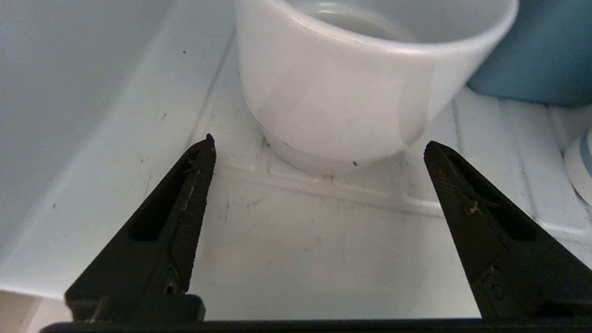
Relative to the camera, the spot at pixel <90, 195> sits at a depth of 114 mm.
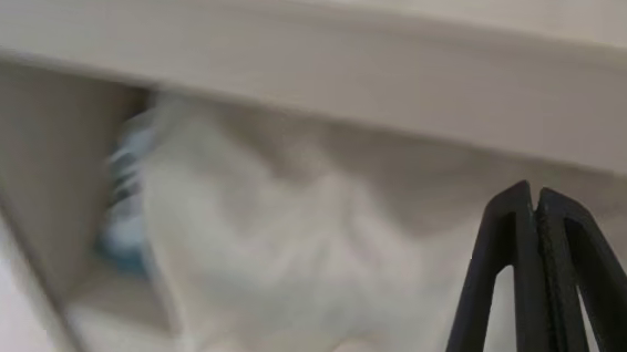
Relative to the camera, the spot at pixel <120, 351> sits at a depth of 1031 mm.
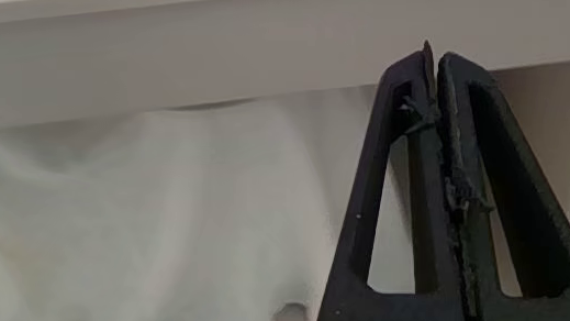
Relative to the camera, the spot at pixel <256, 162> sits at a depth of 646 mm.
